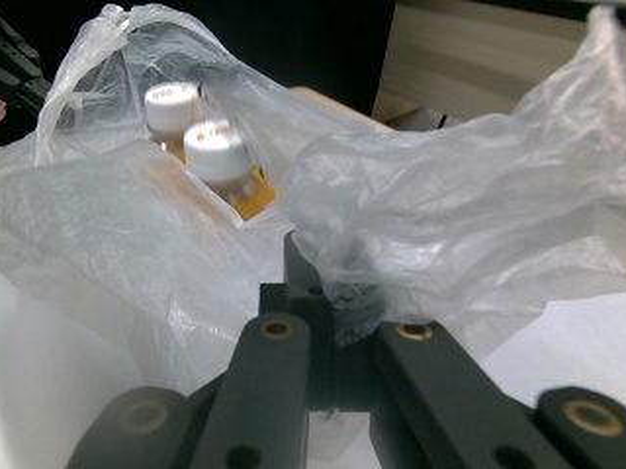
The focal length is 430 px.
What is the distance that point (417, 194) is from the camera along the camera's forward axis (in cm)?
10.0

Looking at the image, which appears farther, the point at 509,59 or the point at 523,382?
the point at 509,59

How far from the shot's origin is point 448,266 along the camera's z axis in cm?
9.1

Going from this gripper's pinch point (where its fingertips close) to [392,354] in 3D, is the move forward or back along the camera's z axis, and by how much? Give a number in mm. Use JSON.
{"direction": "back", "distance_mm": 46}

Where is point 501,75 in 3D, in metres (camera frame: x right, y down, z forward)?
(0.635, -0.540, 1.483)

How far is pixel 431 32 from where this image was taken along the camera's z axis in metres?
1.588

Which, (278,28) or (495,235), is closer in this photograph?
(495,235)

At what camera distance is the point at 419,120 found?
85.37 inches

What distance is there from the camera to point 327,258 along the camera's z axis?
0.093 metres

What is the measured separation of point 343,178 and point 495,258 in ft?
0.137

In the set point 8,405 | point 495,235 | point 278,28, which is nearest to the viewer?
point 495,235

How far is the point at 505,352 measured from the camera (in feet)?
1.006

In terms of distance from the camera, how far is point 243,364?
6.2 centimetres

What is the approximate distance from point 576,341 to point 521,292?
27.2 centimetres

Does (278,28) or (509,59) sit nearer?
(278,28)

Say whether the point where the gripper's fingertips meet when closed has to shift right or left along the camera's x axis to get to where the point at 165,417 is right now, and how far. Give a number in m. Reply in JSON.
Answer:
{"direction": "left", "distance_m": 0.019}

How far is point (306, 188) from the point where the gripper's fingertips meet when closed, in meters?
0.019

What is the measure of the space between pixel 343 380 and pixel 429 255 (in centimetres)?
3.2

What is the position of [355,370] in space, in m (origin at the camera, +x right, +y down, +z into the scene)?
(0.008, 0.026, 0.081)

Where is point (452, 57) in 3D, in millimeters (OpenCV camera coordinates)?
(502, -640, 1572)

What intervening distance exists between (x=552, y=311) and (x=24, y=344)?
391mm

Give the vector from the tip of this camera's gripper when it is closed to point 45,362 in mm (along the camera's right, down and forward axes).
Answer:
(-182, 81, 162)

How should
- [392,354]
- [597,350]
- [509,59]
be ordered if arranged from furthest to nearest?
[509,59] → [597,350] → [392,354]

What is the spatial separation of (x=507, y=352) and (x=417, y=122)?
200.9cm

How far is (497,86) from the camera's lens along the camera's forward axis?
59.51 inches

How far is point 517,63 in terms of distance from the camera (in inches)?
56.46

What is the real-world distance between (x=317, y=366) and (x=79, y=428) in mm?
233
